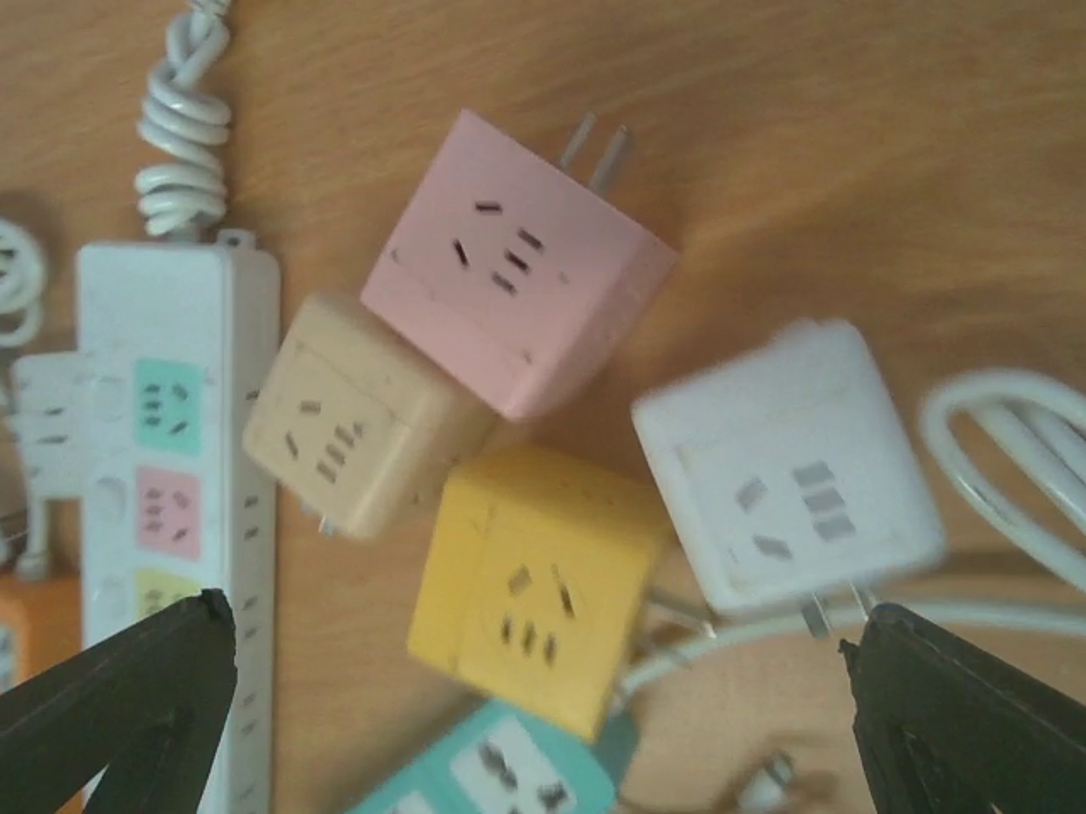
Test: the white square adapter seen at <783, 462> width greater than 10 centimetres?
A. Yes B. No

B

